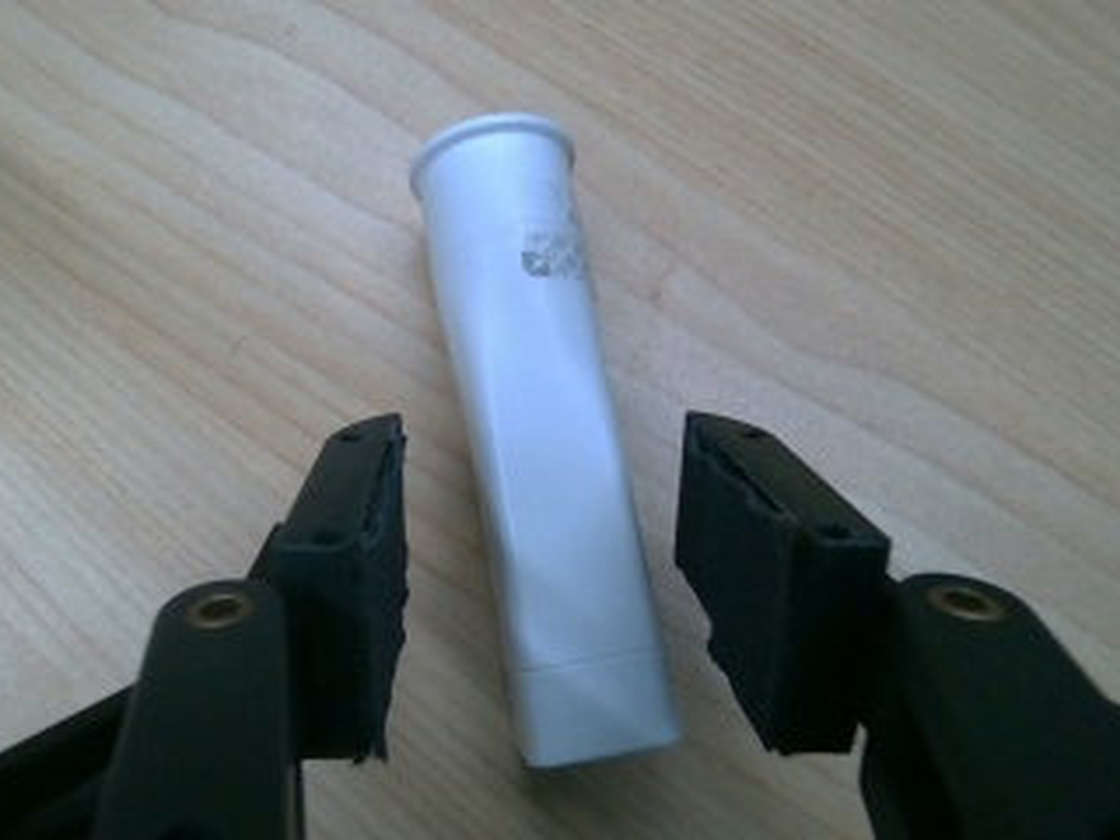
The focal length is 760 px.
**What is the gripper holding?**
The gripper isn't holding anything.

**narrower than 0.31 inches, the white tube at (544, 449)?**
no

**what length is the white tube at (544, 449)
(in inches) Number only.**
3.4

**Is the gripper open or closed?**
It is open.

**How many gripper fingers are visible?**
Two fingers.

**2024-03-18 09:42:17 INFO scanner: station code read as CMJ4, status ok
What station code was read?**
The station code was read as CMJ4.

